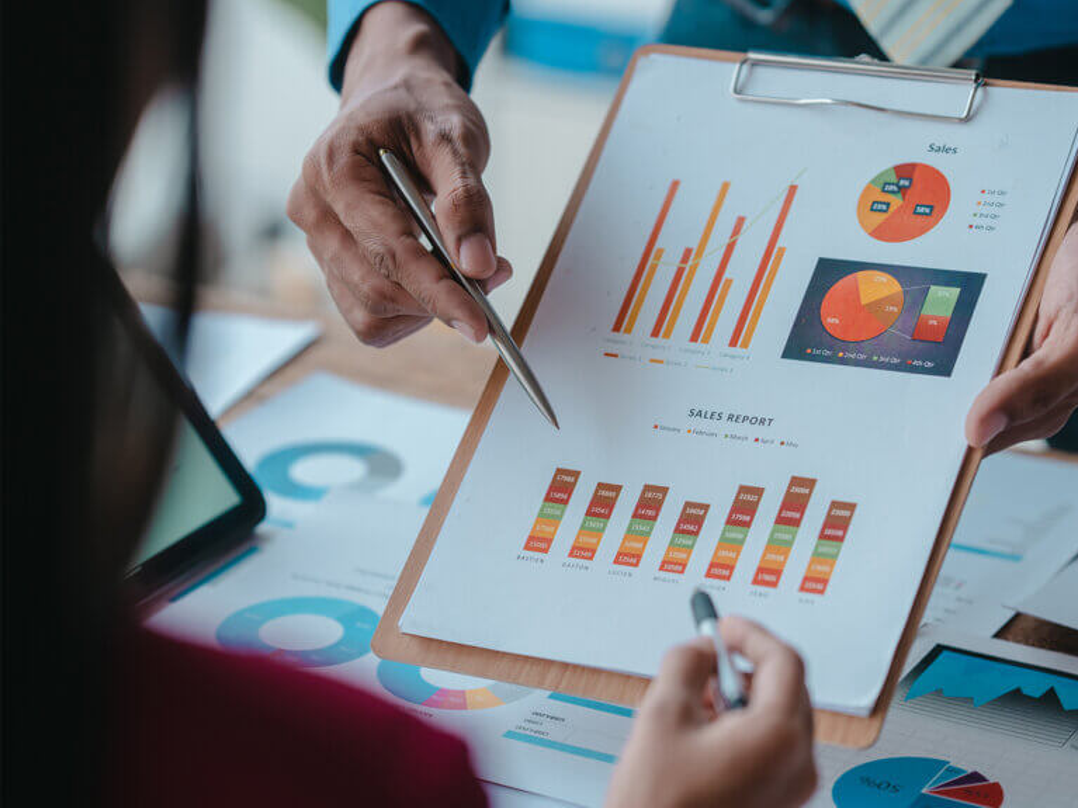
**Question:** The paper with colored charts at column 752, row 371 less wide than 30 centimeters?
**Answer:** Yes

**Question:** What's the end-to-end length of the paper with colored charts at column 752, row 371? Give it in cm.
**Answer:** Around 32.0 centimeters, longest side.

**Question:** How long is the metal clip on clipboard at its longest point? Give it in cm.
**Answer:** Roughly 11.6 centimeters.

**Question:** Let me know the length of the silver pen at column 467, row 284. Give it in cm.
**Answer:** Roughly 15.3 centimeters.

